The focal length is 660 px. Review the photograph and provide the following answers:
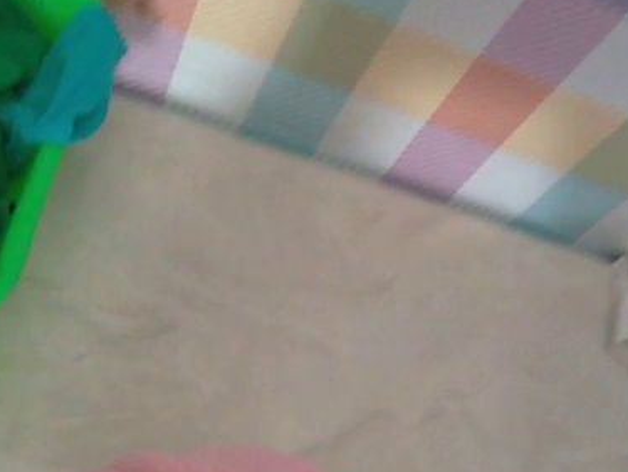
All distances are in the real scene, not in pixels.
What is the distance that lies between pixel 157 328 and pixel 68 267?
9.0 cm

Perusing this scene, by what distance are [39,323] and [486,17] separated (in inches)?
18.35

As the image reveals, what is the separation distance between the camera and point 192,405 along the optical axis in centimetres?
51.1

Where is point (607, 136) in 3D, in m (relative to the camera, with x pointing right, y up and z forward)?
(0.296, 0.100, 0.723)

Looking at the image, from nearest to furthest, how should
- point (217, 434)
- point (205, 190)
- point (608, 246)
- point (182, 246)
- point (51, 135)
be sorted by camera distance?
point (51, 135)
point (217, 434)
point (182, 246)
point (205, 190)
point (608, 246)

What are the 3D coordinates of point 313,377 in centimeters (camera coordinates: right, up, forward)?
(-0.1, -12.3, 57.4)

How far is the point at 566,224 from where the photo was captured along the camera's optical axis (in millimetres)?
831

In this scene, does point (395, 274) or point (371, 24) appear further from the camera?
point (395, 274)

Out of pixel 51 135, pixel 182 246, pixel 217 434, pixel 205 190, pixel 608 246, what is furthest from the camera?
pixel 608 246

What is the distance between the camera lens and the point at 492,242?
2.535 ft

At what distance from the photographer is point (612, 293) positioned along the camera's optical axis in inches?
32.03

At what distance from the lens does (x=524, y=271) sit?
0.770m

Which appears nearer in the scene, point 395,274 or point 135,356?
point 135,356

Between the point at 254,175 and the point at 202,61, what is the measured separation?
0.124 m

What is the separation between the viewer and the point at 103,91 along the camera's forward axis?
0.516 m

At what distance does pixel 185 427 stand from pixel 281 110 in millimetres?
353

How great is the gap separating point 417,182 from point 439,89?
0.131 m

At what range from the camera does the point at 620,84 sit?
2.210ft

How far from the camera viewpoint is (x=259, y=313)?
1.926ft

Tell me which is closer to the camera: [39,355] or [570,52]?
[39,355]

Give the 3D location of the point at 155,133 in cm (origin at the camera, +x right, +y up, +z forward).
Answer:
(-15.9, 10.2, 65.1)

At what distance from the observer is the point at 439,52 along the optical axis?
648 millimetres

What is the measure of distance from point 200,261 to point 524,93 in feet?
1.172
